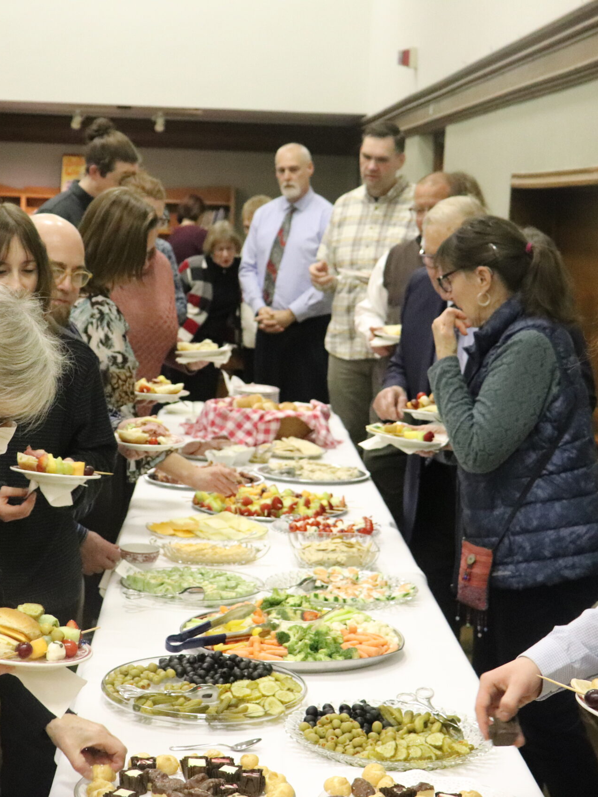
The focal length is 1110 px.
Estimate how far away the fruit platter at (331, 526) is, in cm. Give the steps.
Endpoints: (273, 524), (375, 525)
True size ≈ 27.1 cm
Size in the image = sqrt((375 - 273)^2 + (525 - 524)^2) = 102 px
Depth = focal length * true size / size in the image = 1110 * 27.1 / 102 = 294.9 cm
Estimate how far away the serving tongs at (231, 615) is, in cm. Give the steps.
Endpoints: (167, 649), (258, 608)
True size ≈ 18.9 cm
Size in the image = sqrt((258 - 167)^2 + (649 - 608)^2) = 100 px
Depth = focal length * true size / size in the image = 1110 * 18.9 / 100 = 209.8 cm
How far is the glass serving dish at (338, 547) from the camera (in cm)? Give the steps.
Endpoints: (292, 548), (378, 550)
True size ≈ 20.8 cm
Size in the image = sqrt((378 - 292)^2 + (550 - 548)^2) = 86 px
Depth = focal length * true size / size in the image = 1110 * 20.8 / 86 = 268.5 cm
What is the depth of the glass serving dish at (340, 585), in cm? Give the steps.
Endpoints: (267, 578), (416, 595)
True size ≈ 33.3 cm
Size in the image = sqrt((416 - 267)^2 + (595 - 578)^2) = 150 px
Depth = focal length * true size / size in the image = 1110 * 33.3 / 150 = 246.4 cm
